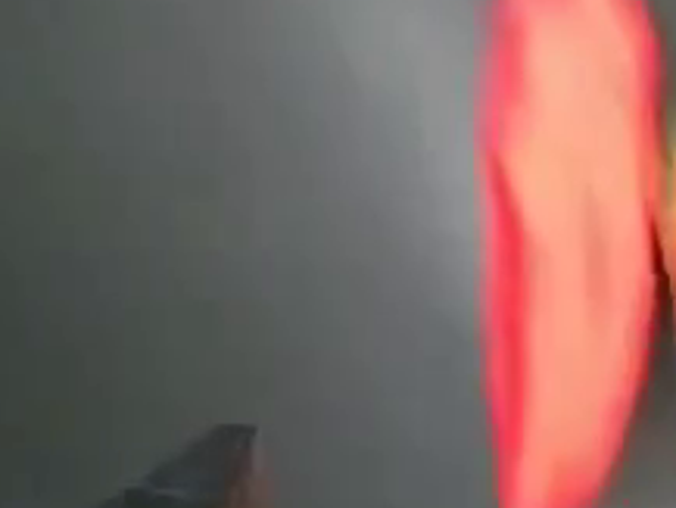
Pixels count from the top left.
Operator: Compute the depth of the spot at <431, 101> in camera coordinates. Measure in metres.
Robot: Roughly 0.256 m.
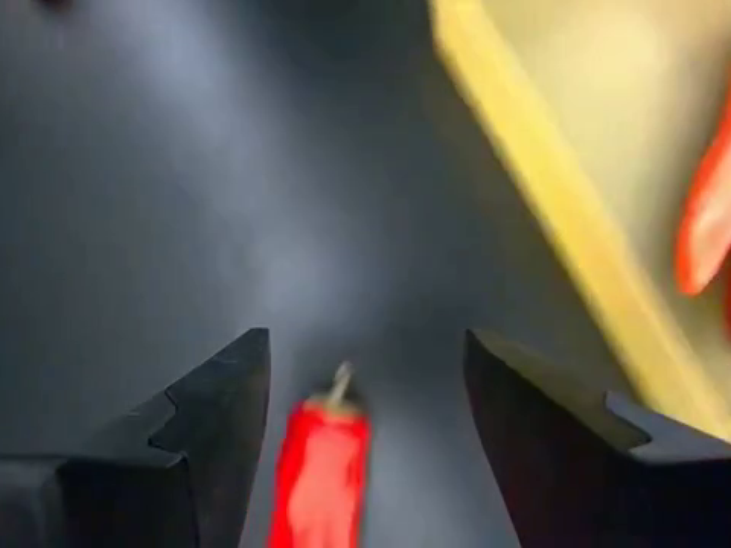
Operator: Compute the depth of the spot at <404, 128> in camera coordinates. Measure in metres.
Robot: Roughly 0.256 m.
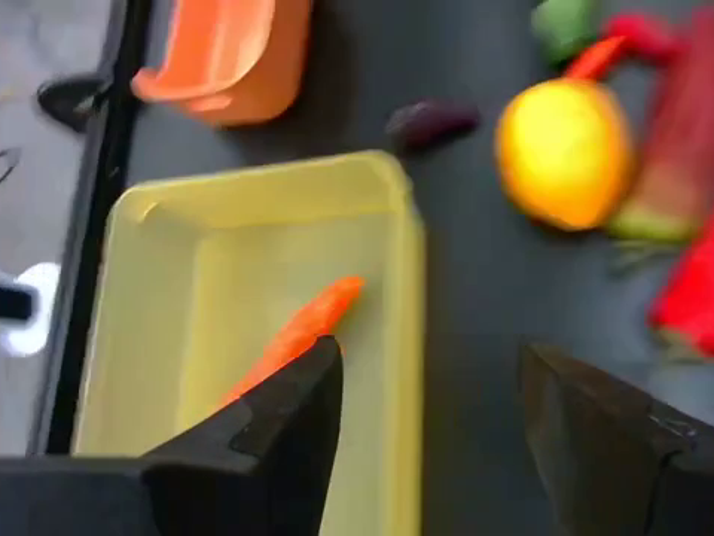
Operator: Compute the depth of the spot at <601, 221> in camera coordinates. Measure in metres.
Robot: Roughly 0.239 m.
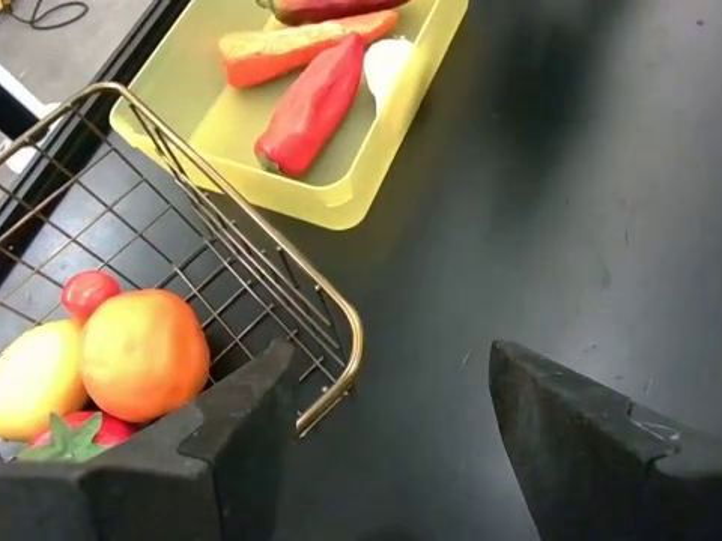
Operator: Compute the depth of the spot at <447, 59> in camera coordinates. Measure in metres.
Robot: Roughly 0.385 m.
